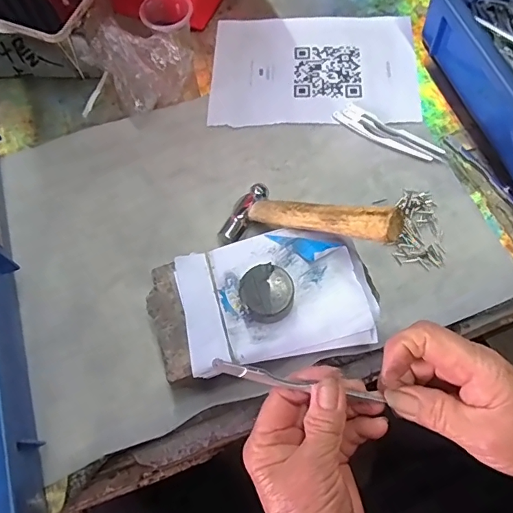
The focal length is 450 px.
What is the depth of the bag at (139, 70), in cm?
45.6
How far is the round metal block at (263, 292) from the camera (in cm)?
32.3
